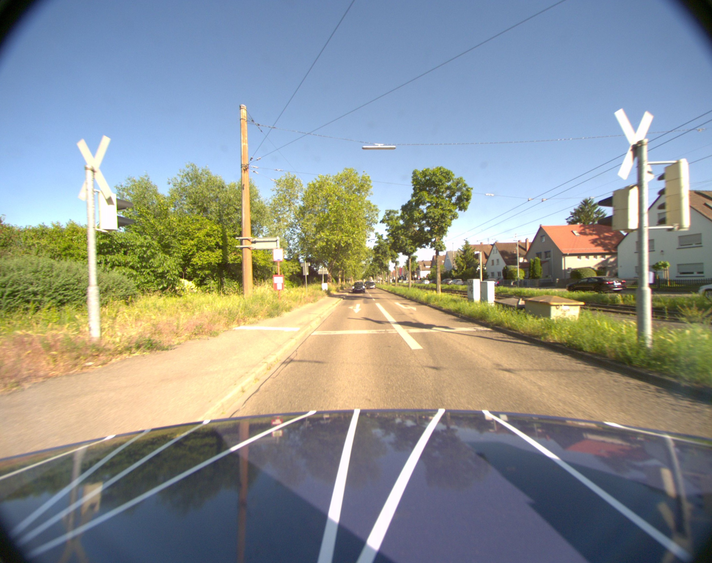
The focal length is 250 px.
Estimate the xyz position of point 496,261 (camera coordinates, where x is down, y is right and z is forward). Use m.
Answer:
(-5.02, 31.23, 56.15)

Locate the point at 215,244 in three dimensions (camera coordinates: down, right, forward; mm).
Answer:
(-2585, -9300, 16339)

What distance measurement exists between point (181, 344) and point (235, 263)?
1235cm

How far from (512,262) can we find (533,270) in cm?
1287

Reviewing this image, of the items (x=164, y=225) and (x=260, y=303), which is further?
(x=164, y=225)

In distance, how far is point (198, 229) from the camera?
16.7 metres

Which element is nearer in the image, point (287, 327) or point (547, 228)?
point (287, 327)

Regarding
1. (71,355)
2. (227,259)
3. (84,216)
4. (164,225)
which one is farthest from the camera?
(227,259)

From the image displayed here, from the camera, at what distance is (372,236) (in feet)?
141

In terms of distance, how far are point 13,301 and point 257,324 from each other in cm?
633

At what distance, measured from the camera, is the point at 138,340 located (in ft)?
17.2

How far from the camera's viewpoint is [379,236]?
36.6 meters

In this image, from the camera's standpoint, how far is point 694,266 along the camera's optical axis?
77.0ft

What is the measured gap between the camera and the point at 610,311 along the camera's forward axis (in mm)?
12106

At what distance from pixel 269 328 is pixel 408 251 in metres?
19.7

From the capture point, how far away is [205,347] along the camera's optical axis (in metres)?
6.08

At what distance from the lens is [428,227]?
1618cm

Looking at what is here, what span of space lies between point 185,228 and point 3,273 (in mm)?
10528

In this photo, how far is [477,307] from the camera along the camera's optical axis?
1019cm

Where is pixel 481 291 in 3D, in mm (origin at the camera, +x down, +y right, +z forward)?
(348, 5882, 11865)

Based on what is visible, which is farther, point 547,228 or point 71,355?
point 547,228

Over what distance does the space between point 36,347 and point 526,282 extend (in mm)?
46130

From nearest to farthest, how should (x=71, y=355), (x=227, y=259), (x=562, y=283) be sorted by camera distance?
(x=71, y=355)
(x=227, y=259)
(x=562, y=283)
